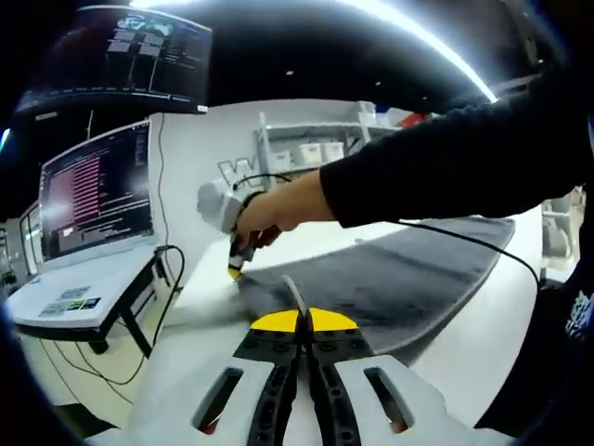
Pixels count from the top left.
Operator: distance camera the surface at column 313, row 290
[inches]
Robot: 12.4 inches, roughly.
Operator: What's the range from the camera to the surface at column 258, row 114? [inches]
Robot: The camera is 109.4 inches from the surface at column 258, row 114.
Operator: Checking: how far is the surface at column 452, row 227 from my camera right now? [inches]
Robot: Maybe 17.2 inches.
Operator: Estimate depth: the surface at column 226, row 256. [inches]
Robot: That's 25.7 inches.
Operator: When you look at this picture and think about how far things are from the camera, which would you say is nearer, the surface at column 371, row 66 or the surface at column 341, row 235?
Robot: The surface at column 341, row 235 is closest.
Operator: Let me know the depth of the surface at column 438, row 257. [inches]
Robot: About 11.9 inches from the camera.
